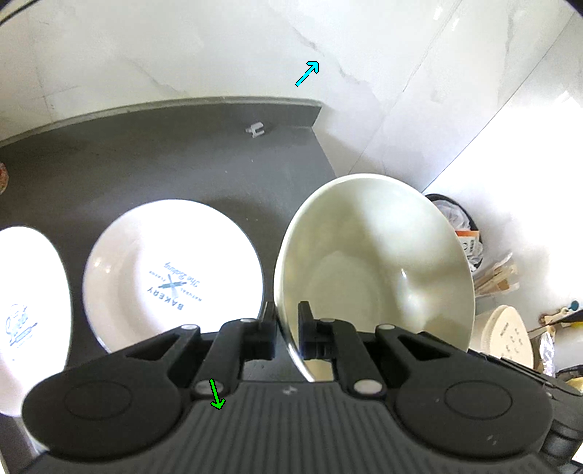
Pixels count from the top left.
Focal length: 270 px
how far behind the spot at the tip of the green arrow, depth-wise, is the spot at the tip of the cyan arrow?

about 11.2 inches

